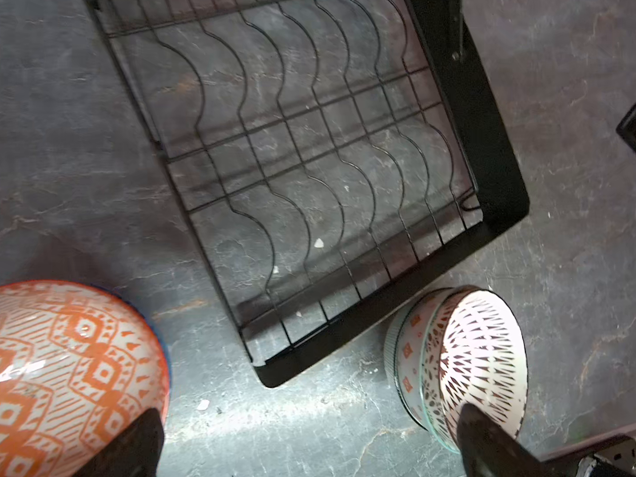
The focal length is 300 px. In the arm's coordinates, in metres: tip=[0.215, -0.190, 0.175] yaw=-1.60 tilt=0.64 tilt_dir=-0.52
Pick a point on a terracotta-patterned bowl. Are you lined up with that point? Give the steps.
Terracotta-patterned bowl: at (21, 392)
Spot straight below the gripper: (240, 335)
Error right in the image: about -0.132 m
Error up in the image: about -0.020 m
Image right, in the arm's axes = (cos(yaw), sin(yaw)) = (cos(-1.60), sin(-1.60)) = (-0.029, -1.000)
Image up, in the arm's axes = (-sin(yaw), cos(yaw)) = (1.000, -0.029)
Move = error right * image right + error up * image up = -0.132 * (-0.029, -1.000) + (-0.020) * (1.000, -0.029) = (-0.016, 0.133) m
New position = tip + move = (0.215, -0.190) + (-0.016, 0.133) = (0.199, -0.057) m
Distance to move = sqrt((-0.016)^2 + 0.133^2) = 0.134 m
Lined up (within 0.02 m)? 0.134 >= 0.02, so no
